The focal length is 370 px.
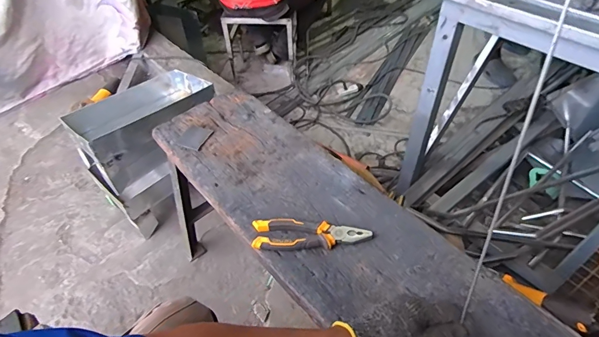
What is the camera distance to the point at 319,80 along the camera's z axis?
211.7 centimetres

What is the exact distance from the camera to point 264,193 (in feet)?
2.330

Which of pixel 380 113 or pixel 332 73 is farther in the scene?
pixel 332 73

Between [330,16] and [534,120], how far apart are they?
1.634m

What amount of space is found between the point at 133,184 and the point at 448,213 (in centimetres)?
107.0

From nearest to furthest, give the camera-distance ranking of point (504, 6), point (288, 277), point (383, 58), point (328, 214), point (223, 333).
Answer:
point (223, 333), point (288, 277), point (328, 214), point (504, 6), point (383, 58)

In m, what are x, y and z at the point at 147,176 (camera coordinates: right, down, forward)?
(-0.534, 0.029, 1.313)

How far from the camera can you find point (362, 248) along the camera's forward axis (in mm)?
616

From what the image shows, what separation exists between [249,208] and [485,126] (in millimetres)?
1256

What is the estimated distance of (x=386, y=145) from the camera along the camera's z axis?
1.793 metres

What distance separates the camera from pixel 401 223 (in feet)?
2.119

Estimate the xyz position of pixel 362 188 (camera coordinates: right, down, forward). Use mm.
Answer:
(118, 38, 706)

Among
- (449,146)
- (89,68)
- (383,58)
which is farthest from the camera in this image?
(383,58)

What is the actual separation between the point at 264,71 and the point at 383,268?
1.814m

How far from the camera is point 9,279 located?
3.455 feet

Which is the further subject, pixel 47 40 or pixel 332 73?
pixel 332 73

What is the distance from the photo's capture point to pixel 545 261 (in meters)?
1.129

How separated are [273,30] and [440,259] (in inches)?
73.13

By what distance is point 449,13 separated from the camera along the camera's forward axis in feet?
2.956

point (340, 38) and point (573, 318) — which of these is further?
point (340, 38)

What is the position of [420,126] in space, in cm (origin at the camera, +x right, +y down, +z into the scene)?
(37.1, -13.1, 115.0)

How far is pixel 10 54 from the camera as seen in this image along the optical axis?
4.894 ft

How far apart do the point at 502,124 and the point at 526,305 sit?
1209mm
